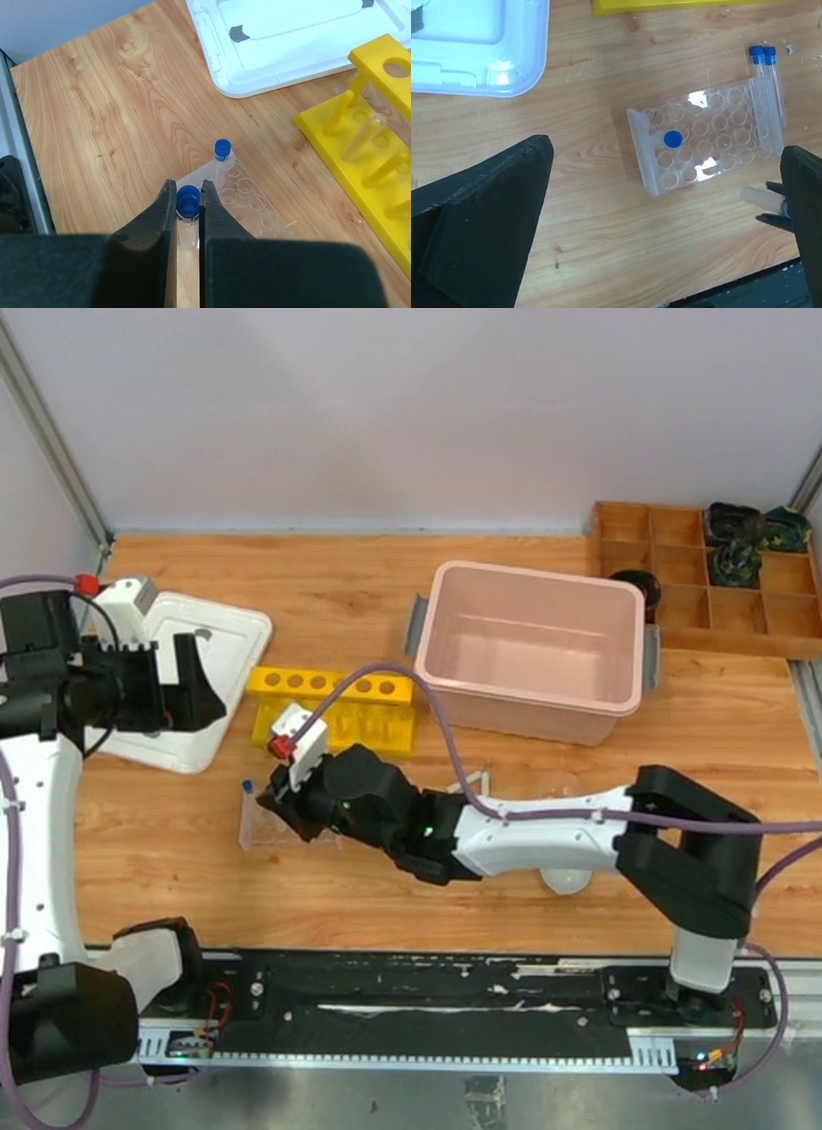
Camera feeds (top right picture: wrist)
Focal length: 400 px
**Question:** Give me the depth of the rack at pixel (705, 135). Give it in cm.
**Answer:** 37.8 centimeters

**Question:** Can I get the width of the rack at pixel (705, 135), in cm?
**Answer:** 8.2 centimeters

